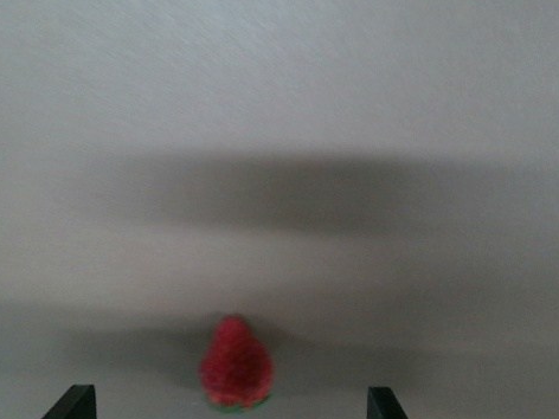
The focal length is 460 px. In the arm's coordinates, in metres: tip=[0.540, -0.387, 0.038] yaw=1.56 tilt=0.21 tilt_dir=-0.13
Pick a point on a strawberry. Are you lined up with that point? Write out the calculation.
Strawberry: pixel (236, 366)
Going straight down, the gripper lands at: (239, 349)
Gap right in the picture ≈ -0.001 m
Gap up in the picture ≈ -0.005 m
Picture right, in the arm's axes = (cos(yaw), sin(yaw)) = (cos(1.56), sin(1.56)) = (0.011, 1.000)
Picture up, in the arm's axes = (-sin(yaw), cos(yaw)) = (-1.000, 0.011)
Move = gap right × picture right + gap up × picture up = -0.001 × (0.011, 1.000) + (-0.005) × (-1.000, 0.011) = (0.005, -0.001) m
New position = tip + move = (0.540, -0.387) + (0.005, -0.001) = (0.545, -0.388) m
Length of the move = √(0.005² + (-0.001)²) = 0.005 m
Lined up (within 0.02 m)? 0.005 < 0.02, so yes
